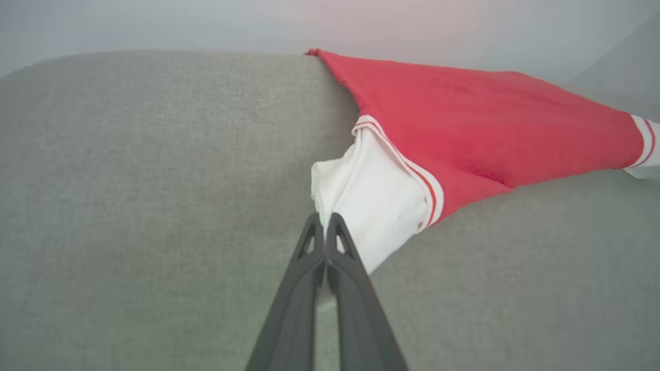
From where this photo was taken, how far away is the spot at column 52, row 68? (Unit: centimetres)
24.4
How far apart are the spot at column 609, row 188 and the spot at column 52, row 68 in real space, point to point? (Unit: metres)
0.620
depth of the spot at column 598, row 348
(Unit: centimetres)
20.4
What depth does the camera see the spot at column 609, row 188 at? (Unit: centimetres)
27.4
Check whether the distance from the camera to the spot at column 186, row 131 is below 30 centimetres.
Yes
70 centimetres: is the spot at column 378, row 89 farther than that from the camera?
No
